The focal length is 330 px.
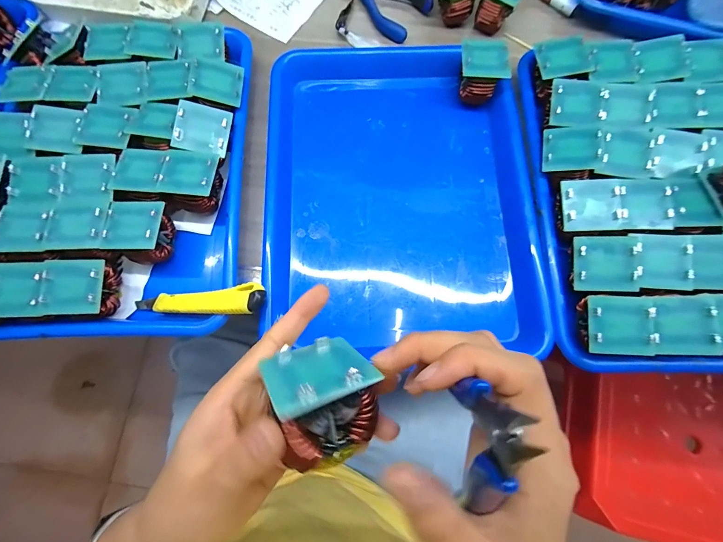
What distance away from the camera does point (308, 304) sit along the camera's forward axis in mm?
188

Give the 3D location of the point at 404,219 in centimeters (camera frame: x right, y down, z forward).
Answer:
(4.4, -5.2, 33.0)

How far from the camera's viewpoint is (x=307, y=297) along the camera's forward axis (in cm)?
18.8

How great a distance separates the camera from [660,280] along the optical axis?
0.262 m

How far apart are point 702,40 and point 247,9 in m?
0.495

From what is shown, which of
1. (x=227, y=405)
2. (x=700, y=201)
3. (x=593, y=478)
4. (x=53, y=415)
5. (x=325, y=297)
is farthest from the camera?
(x=53, y=415)

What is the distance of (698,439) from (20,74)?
0.997 m

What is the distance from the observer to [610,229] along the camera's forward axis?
27.6 centimetres

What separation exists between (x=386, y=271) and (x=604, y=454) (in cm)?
47.4

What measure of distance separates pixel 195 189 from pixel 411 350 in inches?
10.00

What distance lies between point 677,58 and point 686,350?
0.280 metres

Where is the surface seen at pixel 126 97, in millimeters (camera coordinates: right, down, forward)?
(-232, -171, 321)

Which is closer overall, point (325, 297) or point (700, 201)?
point (325, 297)

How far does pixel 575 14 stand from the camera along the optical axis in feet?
1.300

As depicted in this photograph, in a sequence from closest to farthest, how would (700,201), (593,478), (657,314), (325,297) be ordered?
(325,297)
(657,314)
(700,201)
(593,478)

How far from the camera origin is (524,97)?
33.6cm

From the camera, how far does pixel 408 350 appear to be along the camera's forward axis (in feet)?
0.454

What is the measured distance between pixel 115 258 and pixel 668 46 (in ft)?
1.881

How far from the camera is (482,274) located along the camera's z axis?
1.019 ft

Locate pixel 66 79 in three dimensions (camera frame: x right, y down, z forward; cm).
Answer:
(-29.5, -19.1, 32.6)

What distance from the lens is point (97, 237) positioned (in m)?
0.282

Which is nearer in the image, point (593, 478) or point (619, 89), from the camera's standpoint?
point (619, 89)

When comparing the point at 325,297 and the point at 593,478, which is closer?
the point at 325,297
